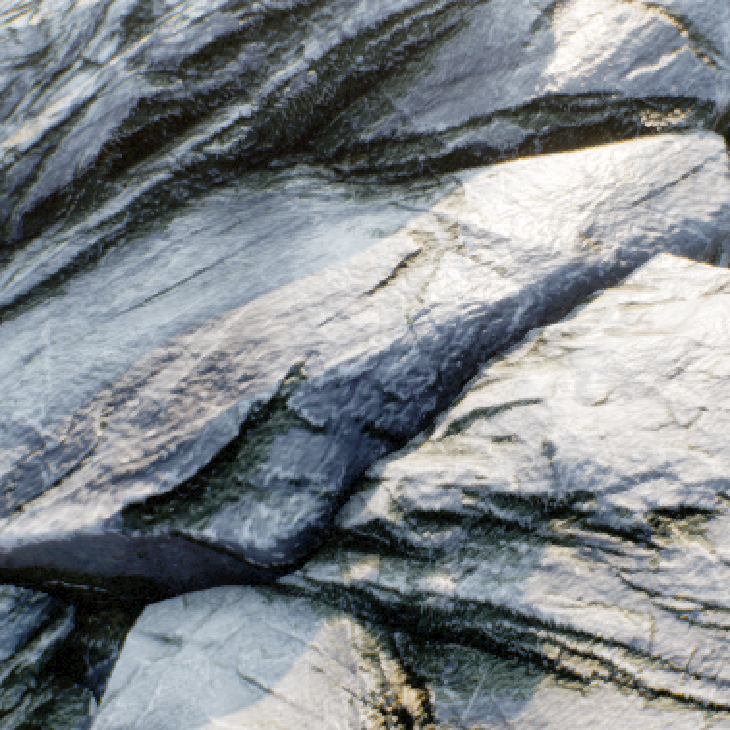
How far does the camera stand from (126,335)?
736cm

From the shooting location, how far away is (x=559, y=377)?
4.78 metres

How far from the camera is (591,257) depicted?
19.1 feet

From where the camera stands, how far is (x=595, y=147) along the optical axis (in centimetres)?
747

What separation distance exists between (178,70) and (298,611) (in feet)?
25.7

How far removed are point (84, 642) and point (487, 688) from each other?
4501 millimetres

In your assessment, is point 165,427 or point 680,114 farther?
point 680,114

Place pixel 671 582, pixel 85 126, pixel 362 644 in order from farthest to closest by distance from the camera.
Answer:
1. pixel 85 126
2. pixel 362 644
3. pixel 671 582

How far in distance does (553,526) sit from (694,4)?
8.19 m

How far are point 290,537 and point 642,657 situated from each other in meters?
2.89

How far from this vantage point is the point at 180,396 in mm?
6167

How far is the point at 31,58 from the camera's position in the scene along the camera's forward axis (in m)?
11.6

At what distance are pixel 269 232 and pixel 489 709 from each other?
602cm

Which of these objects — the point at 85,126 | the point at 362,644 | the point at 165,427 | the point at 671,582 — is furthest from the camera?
the point at 85,126

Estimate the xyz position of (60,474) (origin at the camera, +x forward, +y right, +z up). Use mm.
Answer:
(6159, -2727, -969)

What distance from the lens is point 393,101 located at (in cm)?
912

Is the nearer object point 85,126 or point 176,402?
point 176,402

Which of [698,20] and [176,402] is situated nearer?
[176,402]

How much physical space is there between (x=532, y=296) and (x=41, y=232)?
7.38m

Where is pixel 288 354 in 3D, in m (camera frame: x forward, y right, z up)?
(6.12, -0.70, 0.12)

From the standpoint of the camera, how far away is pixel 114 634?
6518mm

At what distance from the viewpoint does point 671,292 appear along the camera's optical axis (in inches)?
198

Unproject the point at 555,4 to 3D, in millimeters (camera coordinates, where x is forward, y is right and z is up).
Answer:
(9017, 2987, 5652)
